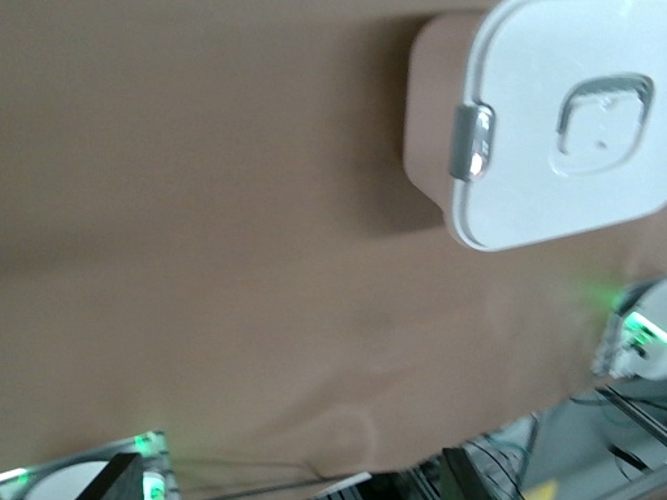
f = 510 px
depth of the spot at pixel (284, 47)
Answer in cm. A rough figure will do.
50 cm
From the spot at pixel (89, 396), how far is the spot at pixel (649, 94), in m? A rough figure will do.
0.69 m
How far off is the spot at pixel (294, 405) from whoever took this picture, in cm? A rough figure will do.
71 cm
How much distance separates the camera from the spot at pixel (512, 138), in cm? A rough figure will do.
47 cm
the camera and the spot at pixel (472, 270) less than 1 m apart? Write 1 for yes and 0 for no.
1
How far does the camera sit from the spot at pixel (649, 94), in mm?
523 mm
